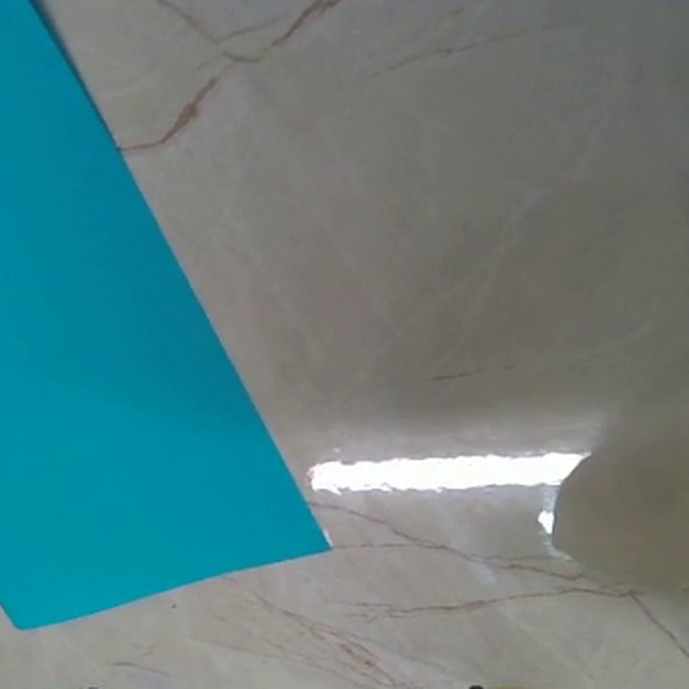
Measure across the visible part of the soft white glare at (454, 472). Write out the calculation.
Real span: about 4.0 cm
Edges: (311, 479), (572, 468)
Span in the image = sqrt((572 - 311)^2 + (479 - 468)^2) = 261 px
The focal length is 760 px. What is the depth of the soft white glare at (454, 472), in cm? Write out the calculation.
Depth = focal length * real span / span in the image = 760 * 4.0 / 261 = 11.6 cm
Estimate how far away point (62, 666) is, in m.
0.188
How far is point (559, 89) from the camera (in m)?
0.081
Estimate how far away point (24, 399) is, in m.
0.150
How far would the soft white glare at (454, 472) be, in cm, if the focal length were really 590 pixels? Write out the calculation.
Depth = focal length * real span / span in the image = 590 * 4.0 / 261 = 9.0 cm
